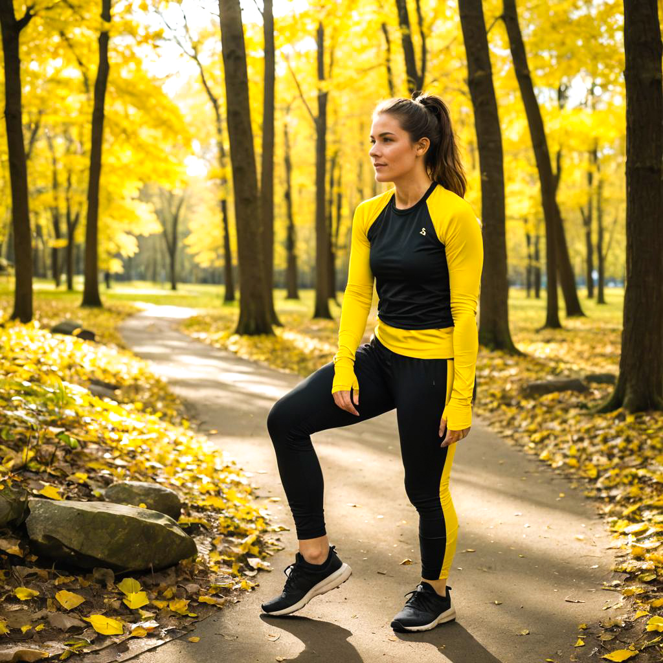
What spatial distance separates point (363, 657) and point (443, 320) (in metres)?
1.53

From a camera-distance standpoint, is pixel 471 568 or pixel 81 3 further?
pixel 81 3

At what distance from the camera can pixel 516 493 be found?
5.97m

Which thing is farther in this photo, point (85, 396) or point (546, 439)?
point (546, 439)

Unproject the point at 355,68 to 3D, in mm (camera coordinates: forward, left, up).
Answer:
(19969, -668, 7225)

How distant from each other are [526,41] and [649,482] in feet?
44.9

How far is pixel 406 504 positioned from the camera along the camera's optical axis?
5.63m

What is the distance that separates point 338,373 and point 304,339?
1289 cm

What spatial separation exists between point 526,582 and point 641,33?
17.1 ft

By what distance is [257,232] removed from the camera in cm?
1523

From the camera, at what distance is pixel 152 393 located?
9.29 metres

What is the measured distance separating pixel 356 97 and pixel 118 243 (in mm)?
17738

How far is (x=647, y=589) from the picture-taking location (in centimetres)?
389

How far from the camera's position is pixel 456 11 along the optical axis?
1631 cm

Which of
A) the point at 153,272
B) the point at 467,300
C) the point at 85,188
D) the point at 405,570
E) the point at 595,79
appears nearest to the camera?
the point at 467,300

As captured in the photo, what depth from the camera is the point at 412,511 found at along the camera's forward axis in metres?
5.48

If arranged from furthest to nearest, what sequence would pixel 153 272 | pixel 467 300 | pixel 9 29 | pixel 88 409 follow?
pixel 153 272, pixel 9 29, pixel 88 409, pixel 467 300

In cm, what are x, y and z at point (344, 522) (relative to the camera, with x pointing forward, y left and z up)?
(520, -10, -137)

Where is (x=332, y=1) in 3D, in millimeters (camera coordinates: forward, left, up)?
(15555, -21, 7071)

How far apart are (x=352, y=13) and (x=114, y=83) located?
6.50 metres

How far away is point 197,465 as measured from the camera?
5980 mm

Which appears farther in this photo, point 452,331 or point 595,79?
point 595,79

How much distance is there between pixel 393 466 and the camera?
6699mm
